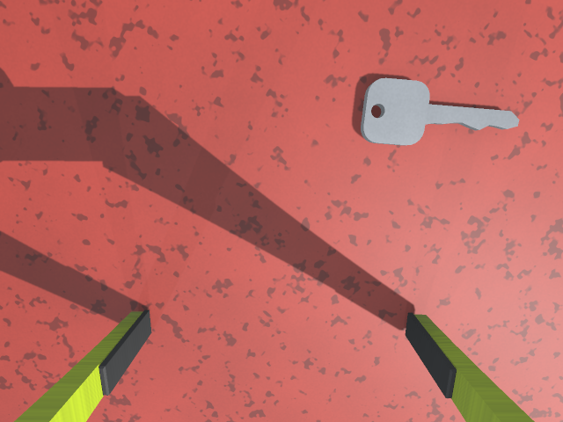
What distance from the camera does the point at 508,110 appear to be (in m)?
0.088

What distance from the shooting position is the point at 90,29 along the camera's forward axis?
82 mm

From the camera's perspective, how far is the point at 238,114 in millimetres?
87

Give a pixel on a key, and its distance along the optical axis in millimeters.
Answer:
(417, 112), 85 millimeters

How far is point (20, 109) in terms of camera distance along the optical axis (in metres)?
0.086

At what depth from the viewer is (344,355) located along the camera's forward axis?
0.105 m

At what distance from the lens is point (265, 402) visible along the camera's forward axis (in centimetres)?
10.8

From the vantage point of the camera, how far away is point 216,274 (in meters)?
0.098

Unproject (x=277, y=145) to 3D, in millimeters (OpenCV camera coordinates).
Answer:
(-1, -20, 89)

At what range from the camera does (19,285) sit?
0.098 meters
